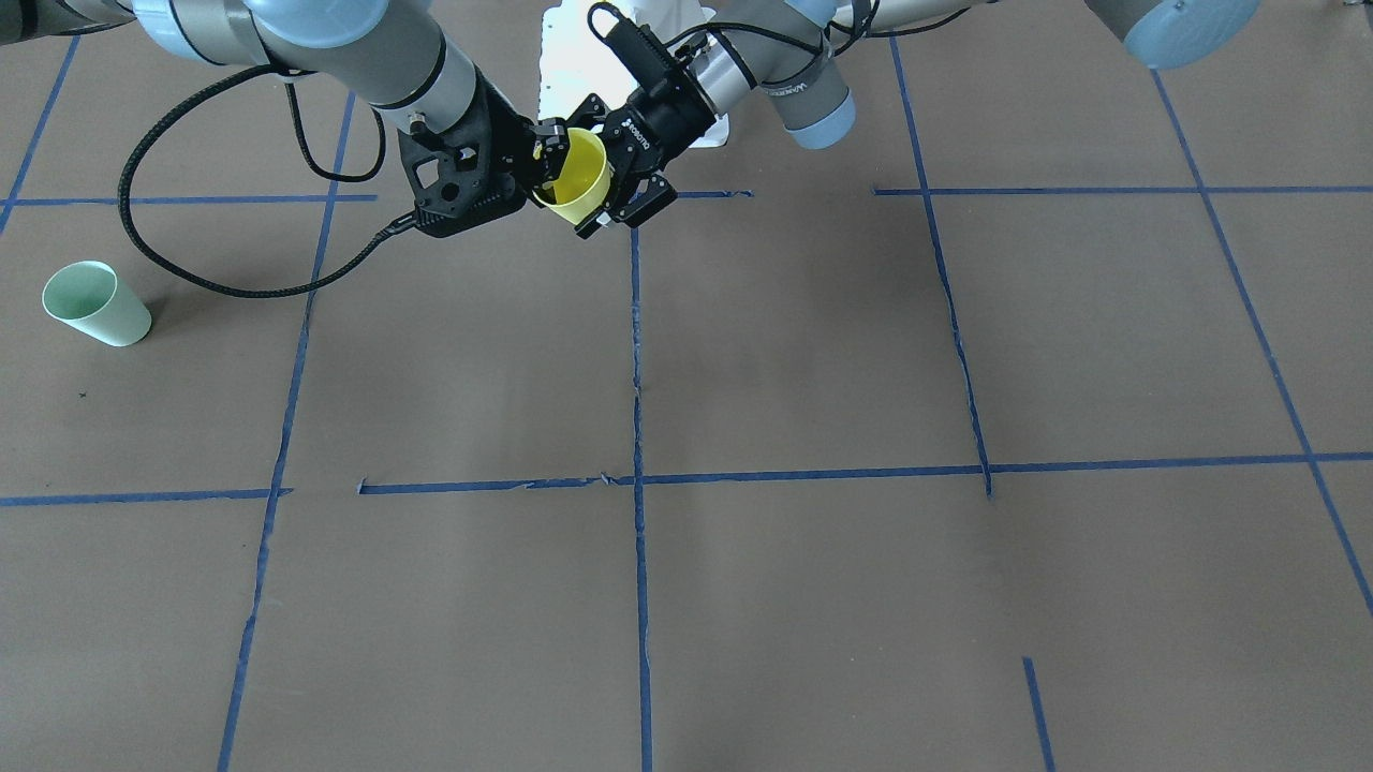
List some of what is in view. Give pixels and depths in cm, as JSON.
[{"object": "green plastic cup", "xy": [89, 294], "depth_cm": 85.0}]
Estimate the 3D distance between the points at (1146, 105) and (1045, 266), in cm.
37.1
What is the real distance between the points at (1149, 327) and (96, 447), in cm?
126.5
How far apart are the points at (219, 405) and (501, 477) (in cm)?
33.9
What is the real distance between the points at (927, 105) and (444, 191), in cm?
79.6
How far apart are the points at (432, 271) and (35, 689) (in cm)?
58.2
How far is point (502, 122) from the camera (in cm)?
58.2
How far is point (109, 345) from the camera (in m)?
0.866
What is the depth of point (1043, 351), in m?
0.926
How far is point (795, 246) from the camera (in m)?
0.974
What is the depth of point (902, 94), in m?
1.088
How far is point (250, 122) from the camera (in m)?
1.013
